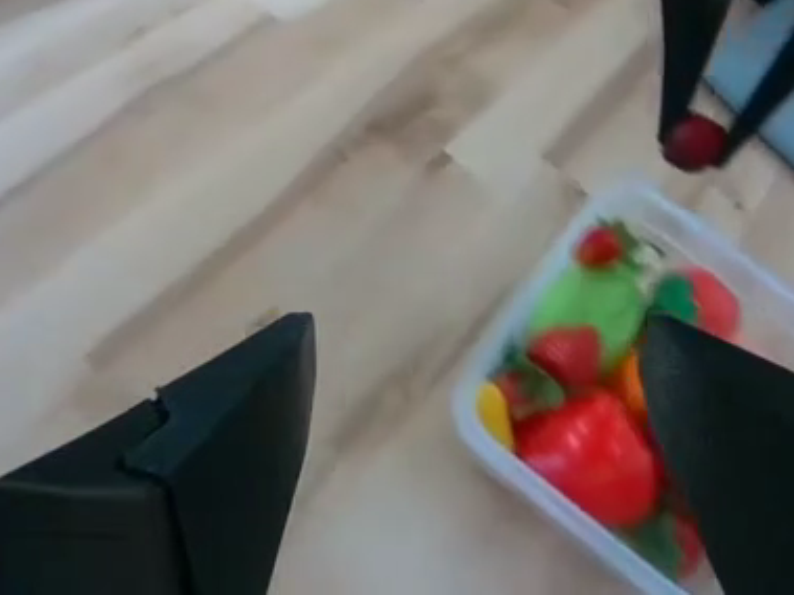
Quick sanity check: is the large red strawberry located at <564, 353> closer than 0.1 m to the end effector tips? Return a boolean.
false
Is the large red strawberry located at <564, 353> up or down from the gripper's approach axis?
down
